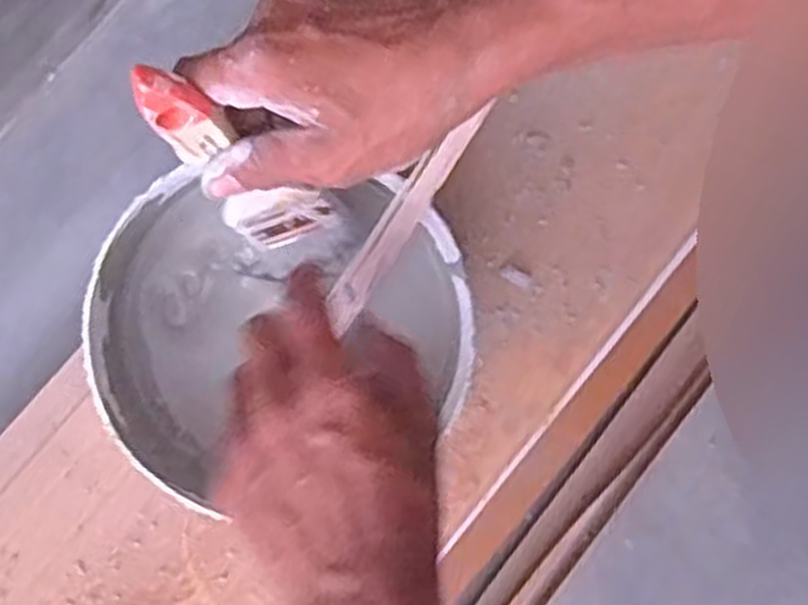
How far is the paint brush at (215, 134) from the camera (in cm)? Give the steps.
Opposite edges: (133, 66), (332, 229)
True size across the line of sight ~ 10.9 cm
Size in pixels = sqrt((332 - 133)**2 + (229 - 66)**2) = 257 px
Focal length ~ 940 px
Depth = focal length * true size / size in pixels = 940 * 10.9 / 257 = 39.9 cm
